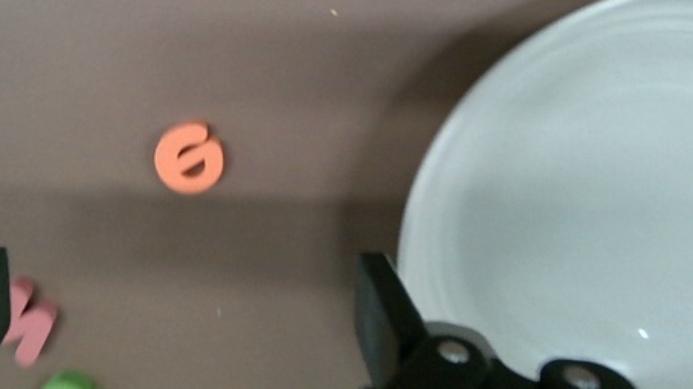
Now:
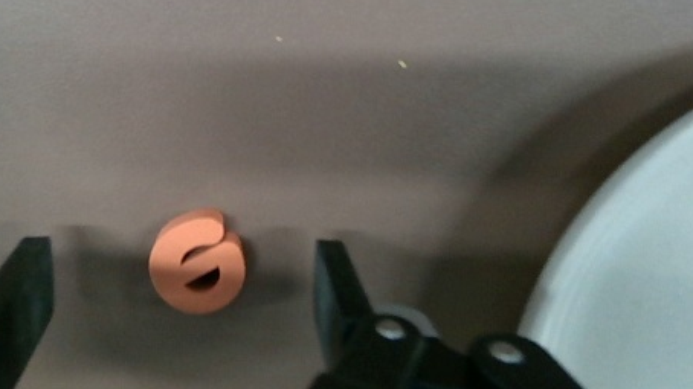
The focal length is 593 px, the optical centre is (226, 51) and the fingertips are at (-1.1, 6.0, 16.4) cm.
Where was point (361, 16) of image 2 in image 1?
out of view
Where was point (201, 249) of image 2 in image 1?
[191, 147]
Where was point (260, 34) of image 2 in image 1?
out of view
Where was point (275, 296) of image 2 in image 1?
[246, 181]
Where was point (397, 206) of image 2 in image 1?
[326, 126]
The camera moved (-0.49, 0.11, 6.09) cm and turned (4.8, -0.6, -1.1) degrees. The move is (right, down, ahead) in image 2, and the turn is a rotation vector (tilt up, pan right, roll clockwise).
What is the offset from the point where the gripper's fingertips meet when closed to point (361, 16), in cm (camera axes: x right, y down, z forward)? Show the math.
Same point in image 1: out of view, so can't triangulate
Depth: about 15.8 cm
Right of the camera = (x - centre x) * depth / focal length = (361 - 226) * 15.8 / 593 = 3.6 cm
Down from the camera = (y - centre y) * depth / focal length = (16 - 51) * 15.8 / 593 = -0.9 cm
Offset = (right, down, depth) - fingertips = (3.6, -0.9, 15.8) - (-1.1, 6.0, 16.4) = (4.7, -6.9, -0.6) cm
Would the fingertips close on that exact spot? no
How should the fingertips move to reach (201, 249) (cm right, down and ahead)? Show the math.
Same point in image 1: (191, 147)
Lens distortion: small
With the camera's turn undone = (191, 147) rotated by (-4.8, 0.6, 1.1) degrees = (194, 198)
Parallax in y = 198 - 249 = -51 px
Pixels from centre = 198 - 51 = 147 px
Depth = (focal length * move down - pixels from centre * move ahead) / parallax = (593 * 0.11 - 147 * 6.09) / (-51) = (65.23 - 895.23) / (-51) = -830 / (-51) = 16.3 cm
Right of the camera = (x - centre x) * depth / focal length = (201 - 226) * 16.3 / 593 = -0.7 cm
Down from the camera = (y - centre y) * depth / focal length = (249 - 51) * 16.3 / 593 = 5.4 cm
Offset = (right, down, depth) - fingertips = (-0.7, 5.4, 16.3) - (-1.1, 6.0, 16.4) = (0.4, -0.6, -0.1) cm
Would the fingertips close on that exact spot? yes
